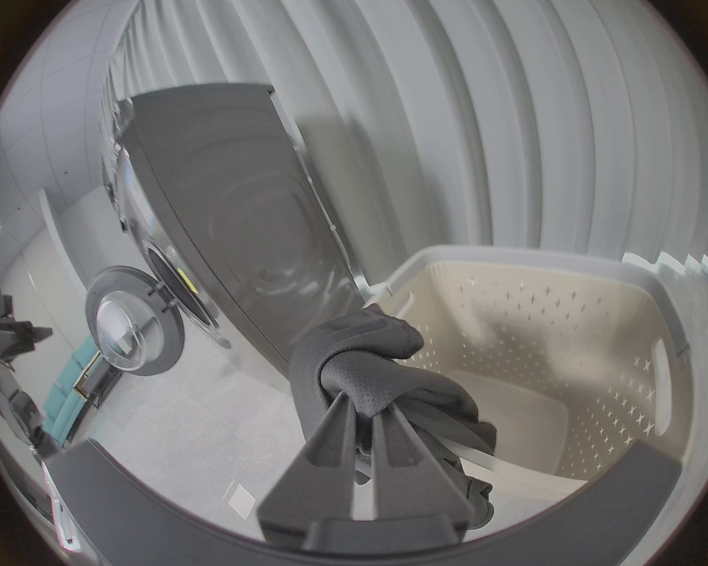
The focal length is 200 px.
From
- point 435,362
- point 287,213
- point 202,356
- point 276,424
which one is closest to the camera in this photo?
point 435,362

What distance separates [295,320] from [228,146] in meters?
0.407

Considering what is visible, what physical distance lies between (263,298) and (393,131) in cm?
60.1

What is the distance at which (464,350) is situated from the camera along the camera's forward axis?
40.3 cm

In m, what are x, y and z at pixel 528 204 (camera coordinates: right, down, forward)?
(0.512, -0.233, 0.446)

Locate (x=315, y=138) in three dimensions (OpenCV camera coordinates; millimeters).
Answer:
(-132, -495, 585)

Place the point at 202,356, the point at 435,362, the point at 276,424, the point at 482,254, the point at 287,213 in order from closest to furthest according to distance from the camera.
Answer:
the point at 482,254 → the point at 435,362 → the point at 287,213 → the point at 276,424 → the point at 202,356

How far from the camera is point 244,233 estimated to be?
14.00 inches

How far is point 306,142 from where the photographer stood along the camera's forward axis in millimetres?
584

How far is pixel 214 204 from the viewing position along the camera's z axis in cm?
30.3

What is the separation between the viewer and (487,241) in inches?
23.87

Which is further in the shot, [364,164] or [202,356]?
[202,356]

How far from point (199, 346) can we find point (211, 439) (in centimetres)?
84.0

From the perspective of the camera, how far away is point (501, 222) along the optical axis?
1.813ft

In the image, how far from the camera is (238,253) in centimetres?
34.6

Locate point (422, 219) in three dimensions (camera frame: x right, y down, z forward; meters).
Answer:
(0.243, -0.228, 0.671)

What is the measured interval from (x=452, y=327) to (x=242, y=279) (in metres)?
0.429

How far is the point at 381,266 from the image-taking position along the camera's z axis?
2.804 ft

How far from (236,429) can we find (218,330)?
403 millimetres

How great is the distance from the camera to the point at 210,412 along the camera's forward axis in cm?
64.1

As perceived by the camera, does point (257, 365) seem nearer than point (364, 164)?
Yes

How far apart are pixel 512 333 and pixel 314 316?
444 millimetres
